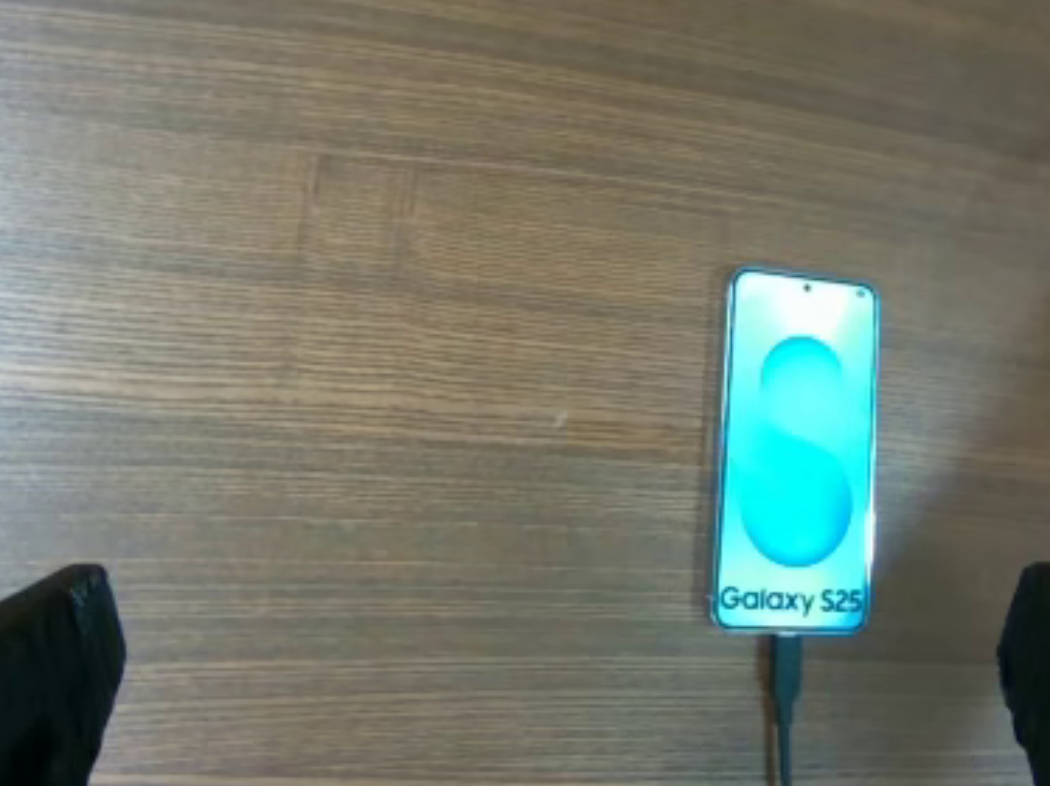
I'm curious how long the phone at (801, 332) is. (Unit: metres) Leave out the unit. 0.145
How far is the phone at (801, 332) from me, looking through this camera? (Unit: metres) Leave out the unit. 0.383
